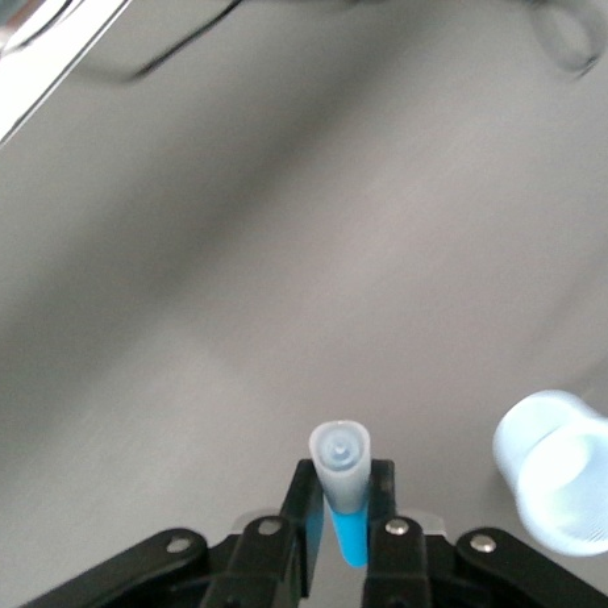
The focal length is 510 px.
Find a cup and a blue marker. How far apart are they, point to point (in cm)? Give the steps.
Cup: at (579, 470), depth ≈ 42.1 cm
Blue marker: at (340, 444), depth ≈ 13.1 cm
Gap in the image plane ≈ 20.6 cm
Depth gap = 42.1 - 13.1 = 29.0 cm
Total distance = √(gap in the image plane² + depth gap²) = √(20.6² + 29.0²) = 35.6 cm
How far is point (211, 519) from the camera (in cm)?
44.0
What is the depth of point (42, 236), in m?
0.427
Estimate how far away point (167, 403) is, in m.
0.434
